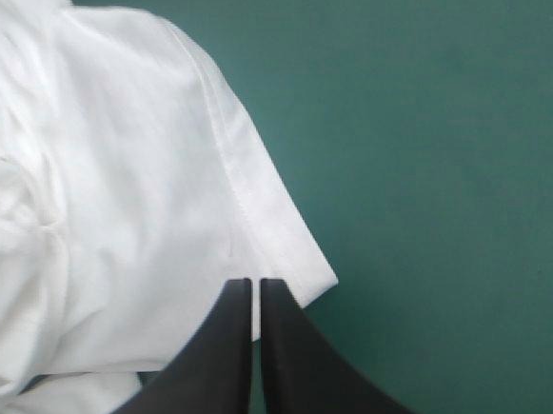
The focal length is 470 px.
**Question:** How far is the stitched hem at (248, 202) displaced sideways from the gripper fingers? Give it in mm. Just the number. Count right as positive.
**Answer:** -1

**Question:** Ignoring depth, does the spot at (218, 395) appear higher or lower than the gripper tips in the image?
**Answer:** lower

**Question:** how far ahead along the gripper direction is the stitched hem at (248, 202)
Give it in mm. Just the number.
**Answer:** 92

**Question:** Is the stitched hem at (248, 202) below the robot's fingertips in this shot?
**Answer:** no

